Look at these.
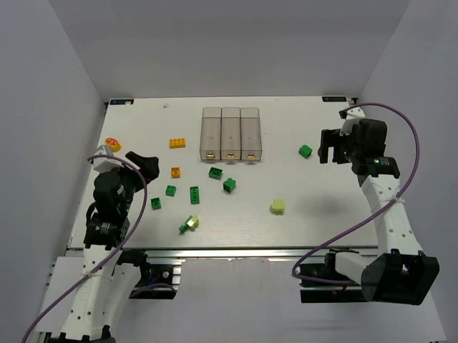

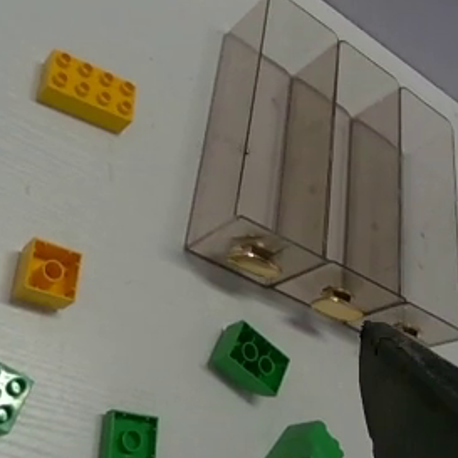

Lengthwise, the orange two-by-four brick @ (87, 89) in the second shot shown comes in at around 6.6 cm.
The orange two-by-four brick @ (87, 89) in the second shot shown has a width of 3.7 cm.
